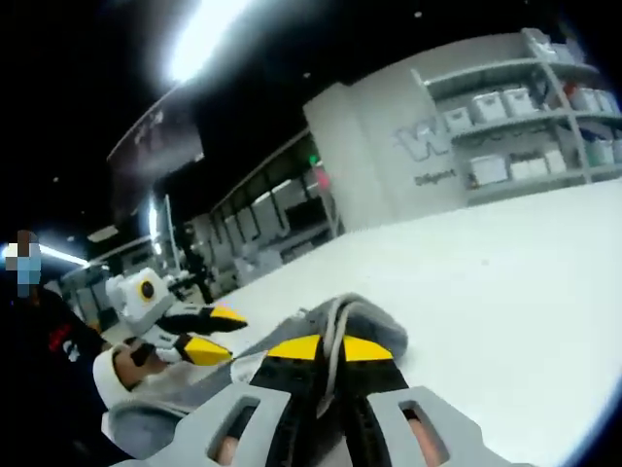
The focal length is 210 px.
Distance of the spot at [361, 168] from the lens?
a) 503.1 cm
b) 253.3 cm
b)
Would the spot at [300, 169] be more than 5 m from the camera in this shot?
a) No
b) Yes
a)
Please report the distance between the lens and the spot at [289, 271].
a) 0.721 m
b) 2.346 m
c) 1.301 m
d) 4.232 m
a)
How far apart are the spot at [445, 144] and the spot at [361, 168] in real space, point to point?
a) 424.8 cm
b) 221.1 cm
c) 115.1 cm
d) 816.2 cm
c)
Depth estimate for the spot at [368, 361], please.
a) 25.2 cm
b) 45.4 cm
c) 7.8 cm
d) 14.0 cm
c)
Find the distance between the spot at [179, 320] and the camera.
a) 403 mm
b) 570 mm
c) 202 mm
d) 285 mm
c)
